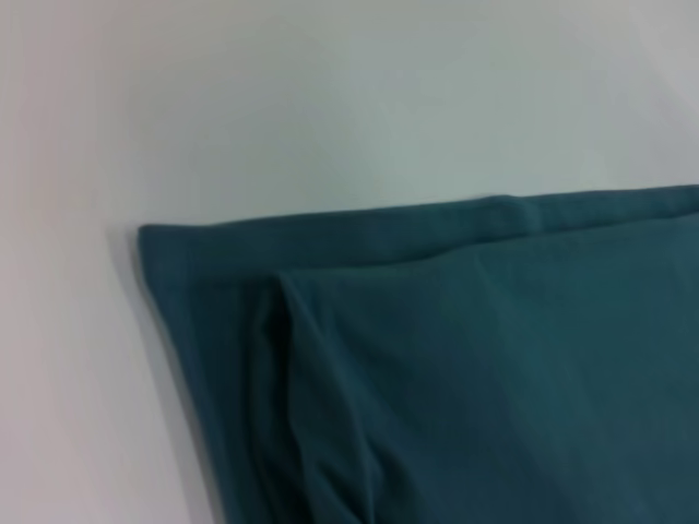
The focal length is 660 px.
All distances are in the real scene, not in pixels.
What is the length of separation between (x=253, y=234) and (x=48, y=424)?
9.1 cm

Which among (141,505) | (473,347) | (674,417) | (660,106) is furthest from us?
(660,106)

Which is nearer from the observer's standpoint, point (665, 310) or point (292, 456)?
point (292, 456)

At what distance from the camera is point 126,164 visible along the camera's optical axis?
0.229m

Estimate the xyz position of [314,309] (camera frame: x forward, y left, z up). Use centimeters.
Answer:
(22.7, 1.0, -1.5)

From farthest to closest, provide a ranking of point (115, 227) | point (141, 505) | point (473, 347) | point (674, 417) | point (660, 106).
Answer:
1. point (660, 106)
2. point (674, 417)
3. point (473, 347)
4. point (115, 227)
5. point (141, 505)

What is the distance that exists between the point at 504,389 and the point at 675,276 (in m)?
0.155

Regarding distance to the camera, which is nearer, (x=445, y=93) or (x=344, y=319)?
(x=344, y=319)

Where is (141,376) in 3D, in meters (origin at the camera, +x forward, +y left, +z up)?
(0.200, 0.060, -0.033)

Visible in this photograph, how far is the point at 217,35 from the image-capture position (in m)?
0.277

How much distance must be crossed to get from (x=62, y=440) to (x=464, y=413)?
13.7cm

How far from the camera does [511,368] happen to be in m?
0.268

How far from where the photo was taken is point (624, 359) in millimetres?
309

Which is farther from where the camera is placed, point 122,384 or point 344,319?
point 344,319

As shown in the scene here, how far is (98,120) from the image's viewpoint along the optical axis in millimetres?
231

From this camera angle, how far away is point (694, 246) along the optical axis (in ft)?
1.248

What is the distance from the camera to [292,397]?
0.212 metres

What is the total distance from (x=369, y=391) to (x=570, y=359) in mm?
109

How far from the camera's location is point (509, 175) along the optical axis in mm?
335

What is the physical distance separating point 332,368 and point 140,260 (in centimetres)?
7.1

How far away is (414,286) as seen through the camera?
0.257m

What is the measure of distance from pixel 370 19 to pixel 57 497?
259 mm

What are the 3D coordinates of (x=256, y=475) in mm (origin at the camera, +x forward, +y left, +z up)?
(202, 26, -63)
